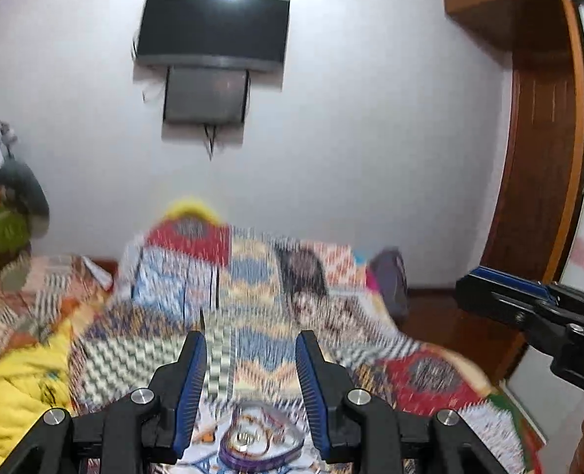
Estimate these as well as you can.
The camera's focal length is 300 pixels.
Looking at this photo, what's the depth of the yellow blanket? Tell me briefly.

Somewhere near 0.9 ft.

Give a pixel on the TV, and its distance along the optical axis in feet.

(212, 35), 3.9 ft

